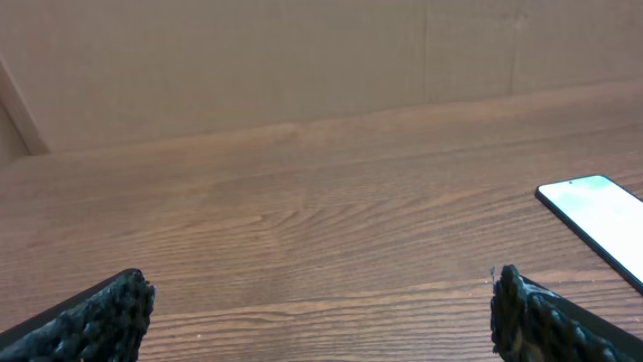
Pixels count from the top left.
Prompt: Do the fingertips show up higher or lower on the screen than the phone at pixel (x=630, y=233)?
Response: The fingertips are lower in the photo.

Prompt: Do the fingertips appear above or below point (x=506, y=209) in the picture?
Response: The fingertips appear below point (x=506, y=209) in the picture.

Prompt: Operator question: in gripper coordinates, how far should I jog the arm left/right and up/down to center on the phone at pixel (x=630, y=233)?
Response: Go 26.0 cm right and 11.8 cm down.

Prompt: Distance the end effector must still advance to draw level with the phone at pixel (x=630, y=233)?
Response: About 17.8 cm.

